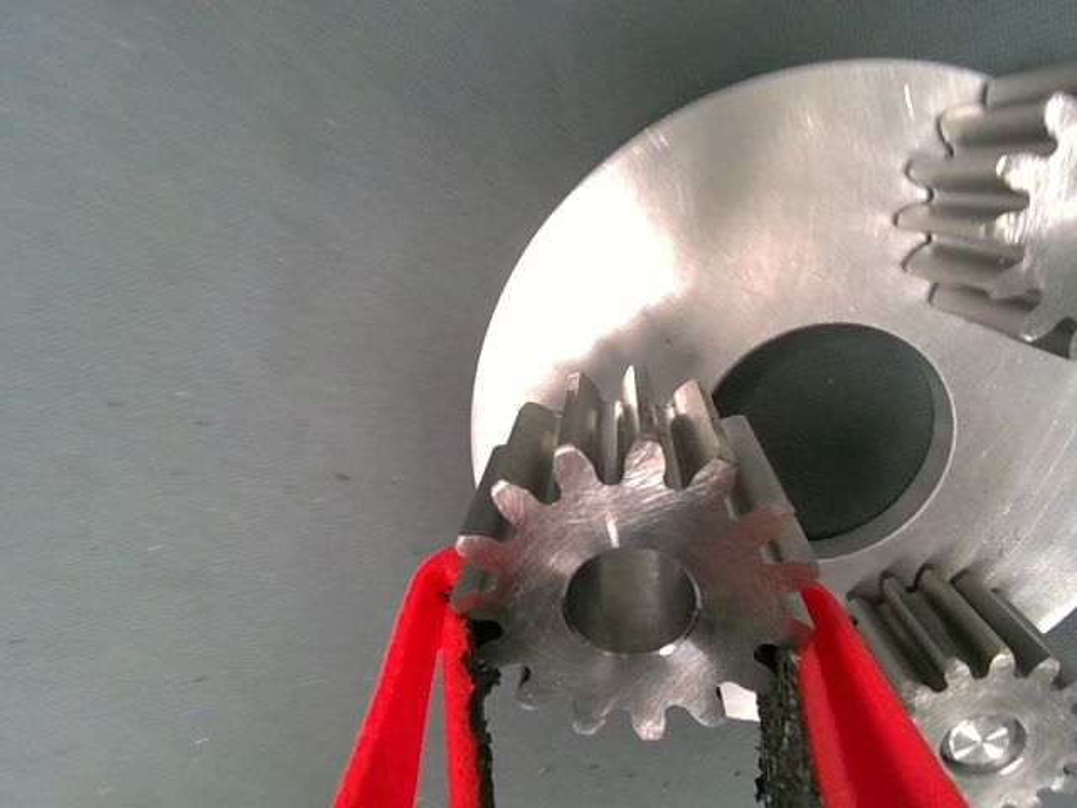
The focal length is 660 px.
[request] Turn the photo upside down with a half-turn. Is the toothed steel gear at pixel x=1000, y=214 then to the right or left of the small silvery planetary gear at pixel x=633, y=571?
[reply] left
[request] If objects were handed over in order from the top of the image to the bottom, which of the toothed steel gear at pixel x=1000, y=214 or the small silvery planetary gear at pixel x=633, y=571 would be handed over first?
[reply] the toothed steel gear
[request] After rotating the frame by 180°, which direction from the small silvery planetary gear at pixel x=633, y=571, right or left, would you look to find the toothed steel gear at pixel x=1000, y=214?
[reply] left
